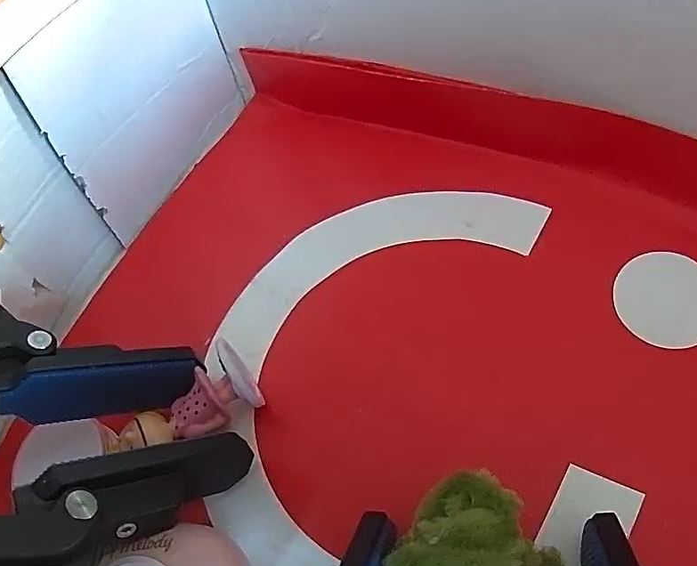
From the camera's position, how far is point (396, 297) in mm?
159

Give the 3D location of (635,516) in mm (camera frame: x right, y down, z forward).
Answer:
(68, 55, 109)

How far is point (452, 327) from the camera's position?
14.8cm

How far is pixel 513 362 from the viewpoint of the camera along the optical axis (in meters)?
0.138

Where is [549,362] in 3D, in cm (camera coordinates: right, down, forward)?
(5.2, 2.0, 13.5)

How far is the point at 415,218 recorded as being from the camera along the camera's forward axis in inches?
6.78

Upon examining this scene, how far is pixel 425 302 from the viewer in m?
0.155

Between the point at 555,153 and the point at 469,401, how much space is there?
86mm

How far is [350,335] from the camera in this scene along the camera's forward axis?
156 millimetres

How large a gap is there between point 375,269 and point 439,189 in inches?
1.39

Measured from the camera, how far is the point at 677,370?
4.84 inches

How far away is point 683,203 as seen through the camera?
0.476ft

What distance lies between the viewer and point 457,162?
0.592 feet

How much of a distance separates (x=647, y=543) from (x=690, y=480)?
2.0cm

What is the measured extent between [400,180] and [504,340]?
0.228 ft

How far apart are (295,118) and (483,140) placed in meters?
0.079

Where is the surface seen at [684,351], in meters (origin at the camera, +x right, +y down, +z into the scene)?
(0.089, 0.015, 0.125)
